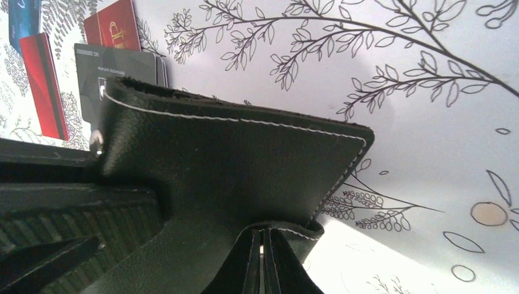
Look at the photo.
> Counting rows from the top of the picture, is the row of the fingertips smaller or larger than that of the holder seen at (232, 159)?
larger
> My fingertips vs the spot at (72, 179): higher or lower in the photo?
lower
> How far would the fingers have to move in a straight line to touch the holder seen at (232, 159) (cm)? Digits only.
4.0
